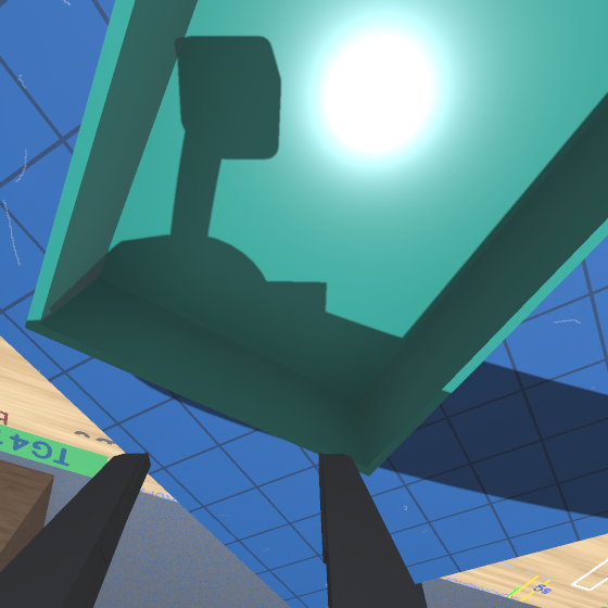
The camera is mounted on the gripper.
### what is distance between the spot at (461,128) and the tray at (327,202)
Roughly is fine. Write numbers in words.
Fifty-eight millimetres.

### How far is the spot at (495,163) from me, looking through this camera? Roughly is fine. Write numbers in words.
One hundred fifty millimetres.

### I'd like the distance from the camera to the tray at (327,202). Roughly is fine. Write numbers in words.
One hundred fifty-eight millimetres.

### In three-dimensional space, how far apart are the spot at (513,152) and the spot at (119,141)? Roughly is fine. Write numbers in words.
One hundred forty-four millimetres.

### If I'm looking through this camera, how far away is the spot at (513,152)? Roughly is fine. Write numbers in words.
One hundred forty-eight millimetres.

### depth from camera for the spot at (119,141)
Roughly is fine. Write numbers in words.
One hundred twenty-five millimetres.

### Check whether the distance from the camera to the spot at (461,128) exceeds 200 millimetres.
No.

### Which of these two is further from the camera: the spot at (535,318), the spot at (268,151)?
The spot at (535,318).

